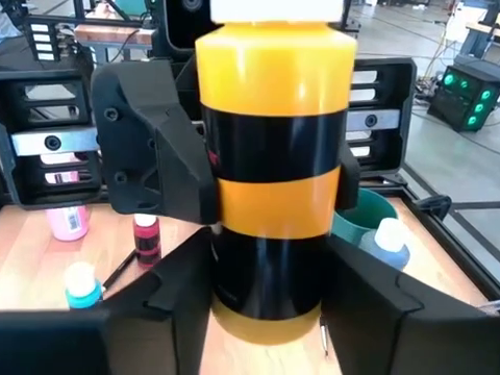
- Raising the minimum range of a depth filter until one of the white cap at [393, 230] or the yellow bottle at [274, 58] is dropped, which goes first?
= the yellow bottle
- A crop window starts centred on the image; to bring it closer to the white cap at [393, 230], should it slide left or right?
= right
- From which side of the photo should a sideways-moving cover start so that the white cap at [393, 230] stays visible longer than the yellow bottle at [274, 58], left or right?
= left
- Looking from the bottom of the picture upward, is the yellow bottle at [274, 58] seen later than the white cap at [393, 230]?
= yes
